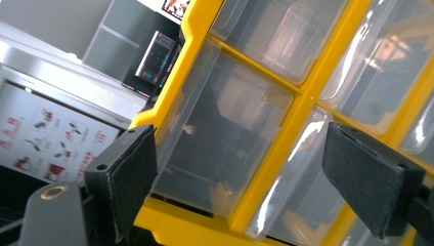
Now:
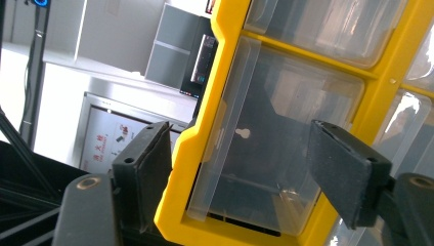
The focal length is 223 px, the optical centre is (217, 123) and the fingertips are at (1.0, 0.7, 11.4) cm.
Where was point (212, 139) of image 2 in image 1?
[166, 124]
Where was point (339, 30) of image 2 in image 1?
[281, 52]
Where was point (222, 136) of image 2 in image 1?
[176, 122]
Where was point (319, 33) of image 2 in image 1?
[266, 50]
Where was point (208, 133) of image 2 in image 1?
[164, 117]
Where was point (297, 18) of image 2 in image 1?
[251, 35]
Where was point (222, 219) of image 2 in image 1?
[163, 200]
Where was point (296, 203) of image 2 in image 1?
[228, 192]
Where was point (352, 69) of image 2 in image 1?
[286, 83]
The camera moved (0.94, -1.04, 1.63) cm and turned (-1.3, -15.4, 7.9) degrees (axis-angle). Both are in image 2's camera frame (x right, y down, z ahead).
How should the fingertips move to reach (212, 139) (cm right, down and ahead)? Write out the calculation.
Same point in image 1: (166, 124)
Lens distortion: small
Without the rotation = (166, 124) rotated by (1.3, 15.4, -7.9) degrees = (227, 122)
Disparity in y = 122 - 139 = -17 px
Pixels from centre = 122 - 123 = -1 px
Depth = (focal length * move down - pixels from centre * move ahead) / disparity = (223 * (-1.04) - (-1) * 1.63) / (-17) = (-231.92 - (-1.63)) / (-17) = -230.29 / (-17) = 13.5 cm
Right of the camera = (x - centre x) * depth / focal length = (212 - 217) * 13.5 / 223 = -0.3 cm
Down from the camera = (y - centre y) * depth / focal length = (139 - 123) * 13.5 / 223 = 1.0 cm
Offset = (right, down, depth) - fingertips = (-0.3, 1.0, 13.5) - (1.0, 0.7, 11.4) = (-1.3, 0.3, 2.1) cm
Between the fingers? no
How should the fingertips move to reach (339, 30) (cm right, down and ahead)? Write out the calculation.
Same point in image 1: (281, 52)
Lens distortion: small
Without the rotation = (281, 52) rotated by (1.3, 15.4, -7.9) degrees = (341, 24)
Disparity in y = 24 - 30 = -6 px, too small to triangulate
Estimated depth: about 12.5 cm
Right of the camera = (x - centre x) * depth / focal length = (339 - 217) * 12.5 / 223 = 6.8 cm
Down from the camera = (y - centre y) * depth / focal length = (30 - 123) * 12.5 / 223 = -5.2 cm
Offset = (right, down, depth) - fingertips = (6.8, -5.2, 12.5) - (1.0, 0.7, 11.4) = (5.8, -5.9, 1.1) cm
Between the fingers? no
